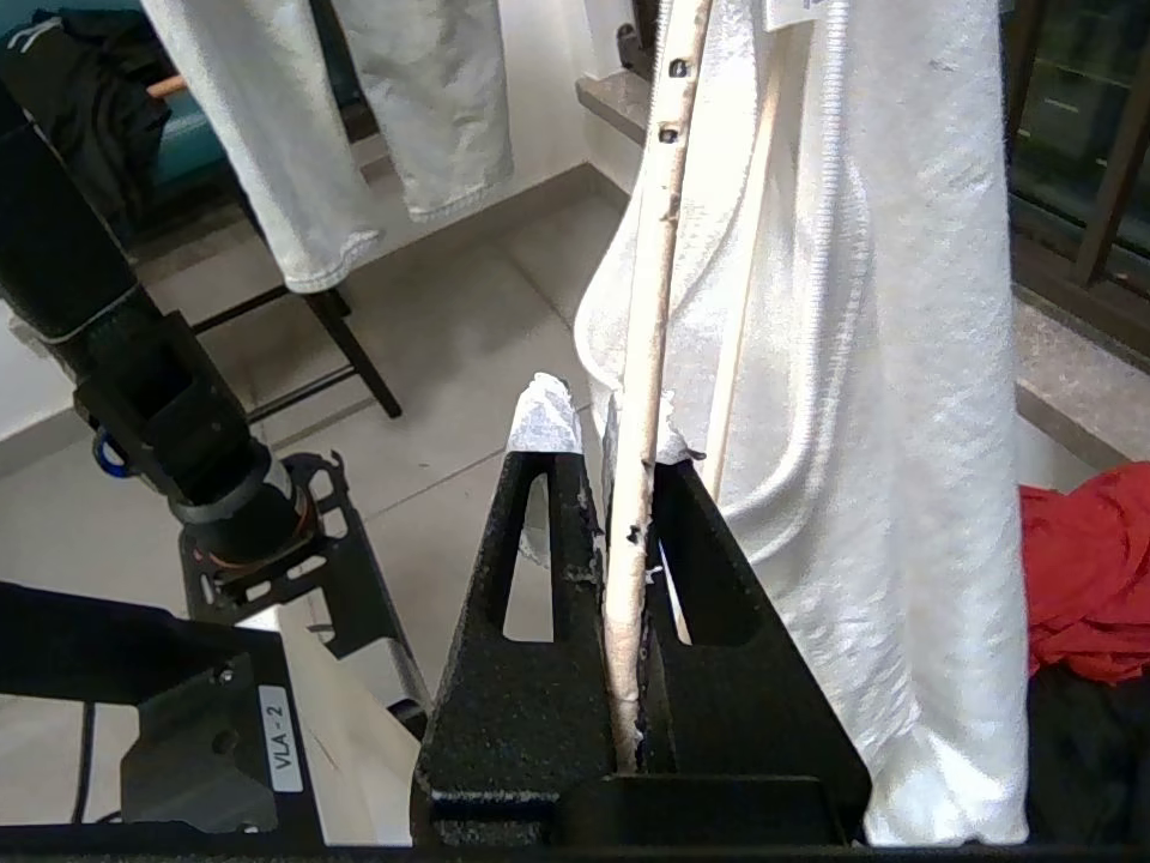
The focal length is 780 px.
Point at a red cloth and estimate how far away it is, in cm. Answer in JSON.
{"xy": [1142, 561], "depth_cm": 55.0}
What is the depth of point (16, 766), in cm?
116.4
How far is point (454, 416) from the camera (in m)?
1.40
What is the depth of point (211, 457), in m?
0.54
